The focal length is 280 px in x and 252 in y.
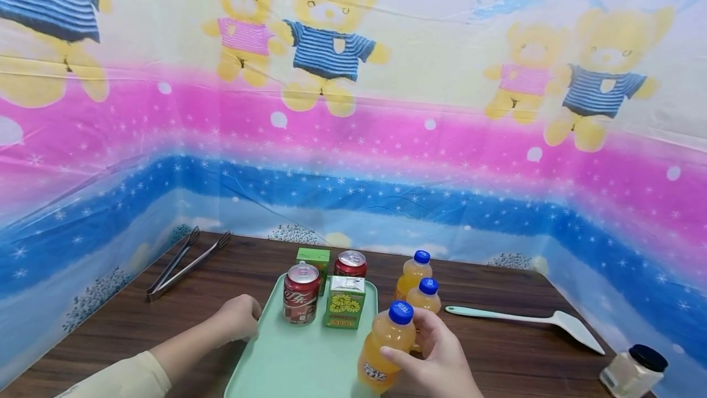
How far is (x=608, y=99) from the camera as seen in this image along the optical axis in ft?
2.160

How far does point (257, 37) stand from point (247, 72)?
0.079 m

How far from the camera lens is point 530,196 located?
731 mm

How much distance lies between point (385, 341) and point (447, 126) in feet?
1.844

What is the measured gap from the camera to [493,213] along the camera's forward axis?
0.748 m

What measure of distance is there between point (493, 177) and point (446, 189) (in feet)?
0.407

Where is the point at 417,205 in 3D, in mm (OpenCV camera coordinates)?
(162, 15, 756)

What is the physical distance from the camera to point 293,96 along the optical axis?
630 mm

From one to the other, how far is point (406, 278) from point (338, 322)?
0.520 ft

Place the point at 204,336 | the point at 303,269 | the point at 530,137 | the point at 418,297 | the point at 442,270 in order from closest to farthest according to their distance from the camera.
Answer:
the point at 204,336, the point at 418,297, the point at 303,269, the point at 530,137, the point at 442,270

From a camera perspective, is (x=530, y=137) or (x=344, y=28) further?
(x=530, y=137)

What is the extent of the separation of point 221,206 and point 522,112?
2.635ft

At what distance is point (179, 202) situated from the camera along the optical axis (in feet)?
2.431

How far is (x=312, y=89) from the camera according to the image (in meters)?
0.631

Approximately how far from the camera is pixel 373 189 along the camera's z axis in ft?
2.422

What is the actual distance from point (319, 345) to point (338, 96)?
574 millimetres

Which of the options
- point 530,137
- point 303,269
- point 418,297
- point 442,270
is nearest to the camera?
point 418,297

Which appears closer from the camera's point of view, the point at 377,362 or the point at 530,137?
the point at 377,362

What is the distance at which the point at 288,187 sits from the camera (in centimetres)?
72.1

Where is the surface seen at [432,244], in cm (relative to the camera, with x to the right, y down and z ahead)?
(21.3, 14.0, 79.4)

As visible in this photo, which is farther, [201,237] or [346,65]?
[201,237]

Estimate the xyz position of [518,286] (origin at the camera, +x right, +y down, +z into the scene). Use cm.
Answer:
(42.1, 25.0, 72.8)

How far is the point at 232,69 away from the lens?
1.985ft
